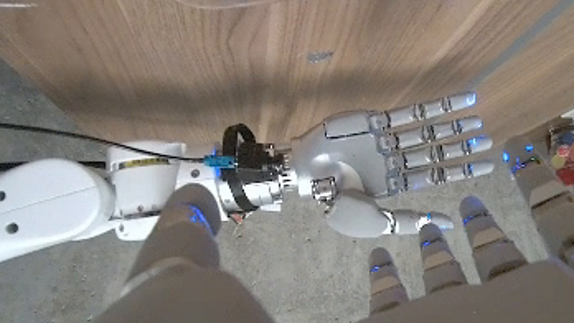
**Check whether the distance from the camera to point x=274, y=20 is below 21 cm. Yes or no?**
No.

